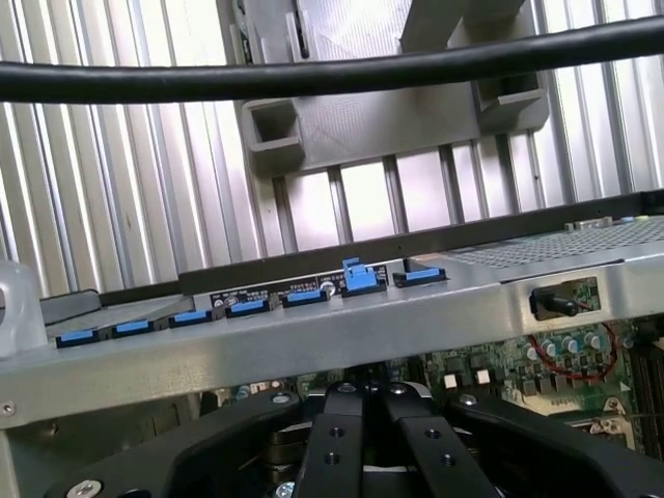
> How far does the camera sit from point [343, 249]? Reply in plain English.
The depth of point [343, 249] is 27.1 centimeters.
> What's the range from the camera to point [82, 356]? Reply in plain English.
From the viewpoint of this photo, point [82, 356] is 11.9 centimeters away.
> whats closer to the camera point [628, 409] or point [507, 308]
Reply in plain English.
The nearer to the camera, of point [628, 409] and point [507, 308], is point [507, 308].
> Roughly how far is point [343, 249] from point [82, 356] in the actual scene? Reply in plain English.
In the real scene, point [343, 249] and point [82, 356] are separated by 17.6 centimeters, point to point.
